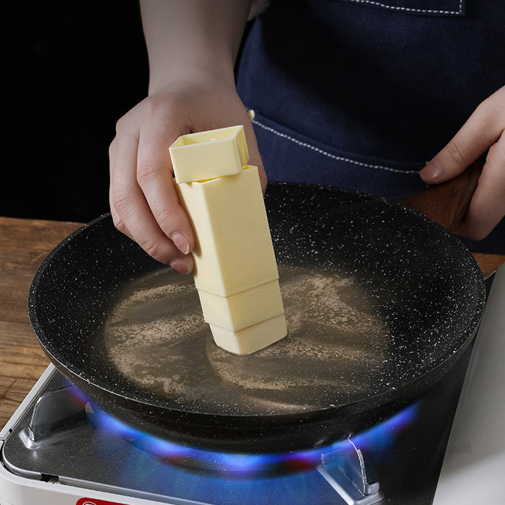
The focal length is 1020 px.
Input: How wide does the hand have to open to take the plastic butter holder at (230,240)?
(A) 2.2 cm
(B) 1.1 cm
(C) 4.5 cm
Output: (C) 4.5 cm
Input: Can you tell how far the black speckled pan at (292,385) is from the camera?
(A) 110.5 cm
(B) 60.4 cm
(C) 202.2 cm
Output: (B) 60.4 cm
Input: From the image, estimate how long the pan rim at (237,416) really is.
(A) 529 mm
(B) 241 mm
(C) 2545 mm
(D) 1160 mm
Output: (B) 241 mm
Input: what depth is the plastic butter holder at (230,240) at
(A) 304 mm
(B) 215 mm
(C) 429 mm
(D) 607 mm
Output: (D) 607 mm
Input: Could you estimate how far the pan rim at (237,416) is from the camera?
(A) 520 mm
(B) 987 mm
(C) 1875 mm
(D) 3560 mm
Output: (A) 520 mm
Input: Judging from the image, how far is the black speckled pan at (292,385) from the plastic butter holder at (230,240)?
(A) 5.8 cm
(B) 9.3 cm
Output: (B) 9.3 cm
